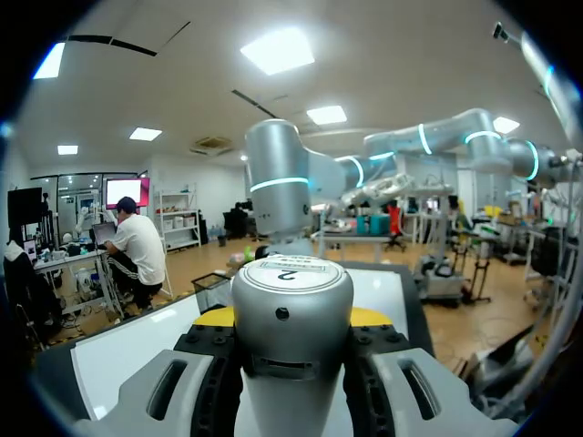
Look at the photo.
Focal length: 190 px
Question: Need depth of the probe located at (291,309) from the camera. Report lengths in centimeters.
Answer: 6.4 cm

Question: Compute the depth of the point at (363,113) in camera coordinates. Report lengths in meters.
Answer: 2.860 m

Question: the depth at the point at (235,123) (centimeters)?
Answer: 314.3 cm

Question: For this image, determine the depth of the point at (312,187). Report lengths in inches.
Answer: 13.9 in

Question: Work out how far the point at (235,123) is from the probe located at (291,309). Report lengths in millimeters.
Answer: 3820 mm

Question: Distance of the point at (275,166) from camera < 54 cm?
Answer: Yes

